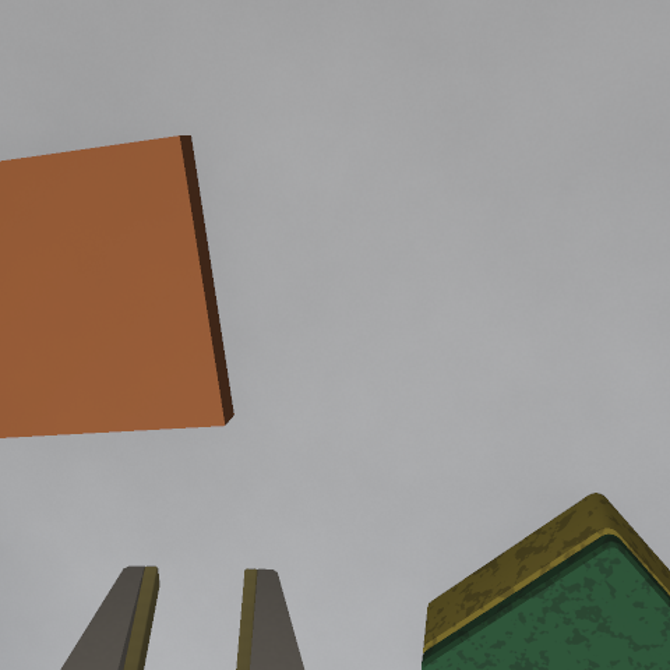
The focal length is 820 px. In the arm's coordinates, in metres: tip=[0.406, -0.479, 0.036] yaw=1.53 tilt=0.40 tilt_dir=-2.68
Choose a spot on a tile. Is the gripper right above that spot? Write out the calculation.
Tile: pixel (80, 291)
Where the gripper would land: (334, 359)
Error right in the image ≈ -0.073 m
Error up in the image ≈ 0.016 m
Image right, in the arm's axes = (cos(yaw), sin(yaw)) = (cos(1.53), sin(1.53)) = (0.041, 0.999)
Image up, in the arm's axes = (-sin(yaw), cos(yaw)) = (-0.999, 0.041)
Move = error right * image right + error up * image up = -0.073 * (0.041, 0.999) + 0.016 * (-0.999, 0.041) = (-0.019, -0.072) m
Target = tip + move = (0.406, -0.479) + (-0.019, -0.072) = (0.387, -0.551) m
Distance to move = sqrt((-0.019)^2 + (-0.072)^2) = 0.074 m
Lined up (within 0.02 m)? 0.074 >= 0.02, so no
